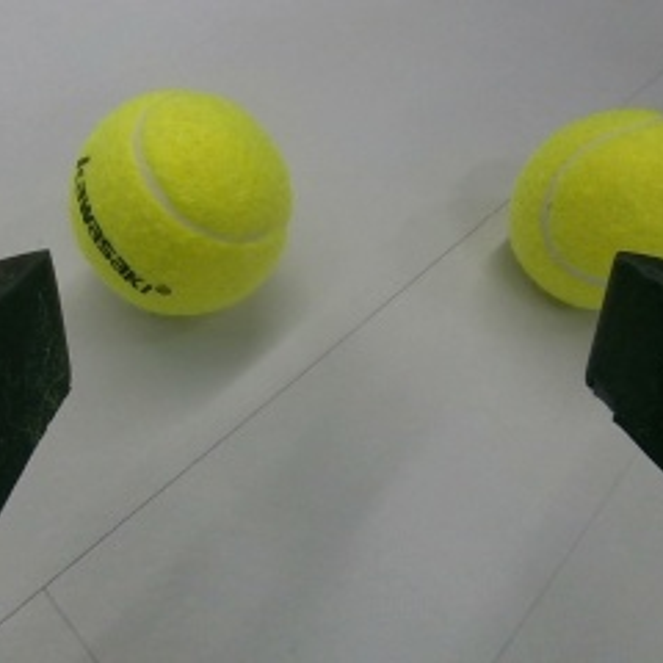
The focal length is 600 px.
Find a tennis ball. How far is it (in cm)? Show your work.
Position in the image: (180, 178)
Edges: (70, 203), (291, 203)
Size in the image = 291 - 70 = 221 px
True size ~ 6.1 cm
Distance from the camera = focal length * true size / size in the image = 600 * 6.1 / 221 = 16.6 cm
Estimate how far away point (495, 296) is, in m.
0.216
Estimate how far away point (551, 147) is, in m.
0.194
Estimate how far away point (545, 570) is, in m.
0.161
